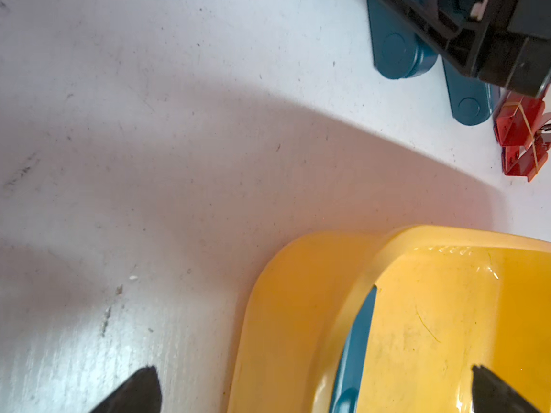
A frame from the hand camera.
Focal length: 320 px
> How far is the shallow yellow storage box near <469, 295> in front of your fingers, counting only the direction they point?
0.187 meters.
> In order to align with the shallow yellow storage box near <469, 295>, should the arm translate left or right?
Right.
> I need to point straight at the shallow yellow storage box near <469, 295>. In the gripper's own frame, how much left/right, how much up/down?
0.161 meters right / 0.133 meters down.
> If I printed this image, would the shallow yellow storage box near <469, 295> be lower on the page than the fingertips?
No.
